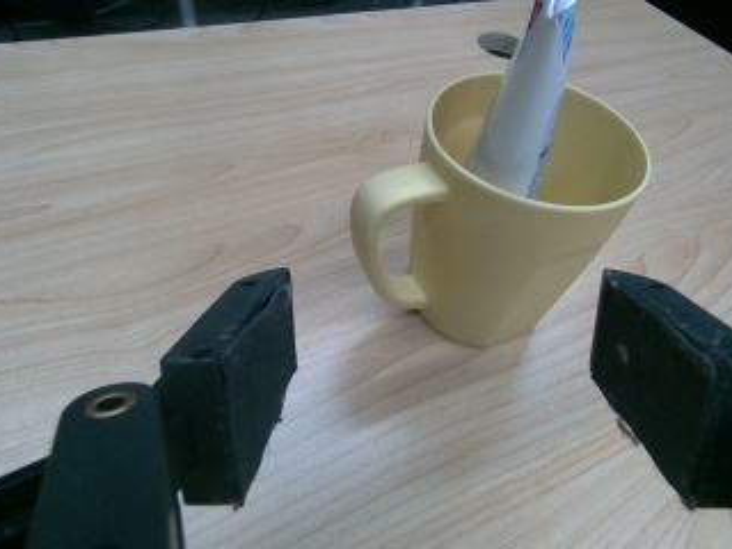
From the viewpoint of this photo, the tube at pixel (x=531, y=92) is 5.7 inches away.
Going straight from the tube at pixel (x=531, y=92) to the mug at pixel (x=520, y=216) covers 1.6 inches.
In this image, the depth of the spot at (x=223, y=145) is roughly 12.5 inches.
The segment joining the spot at (x=499, y=147) and the spot at (x=531, y=357) has a length of 4.7 inches.
The camera is separated from the mug at pixel (x=520, y=216) by 6.4 inches.
The camera's distance to the spot at (x=136, y=46) comes out to 14.8 inches.
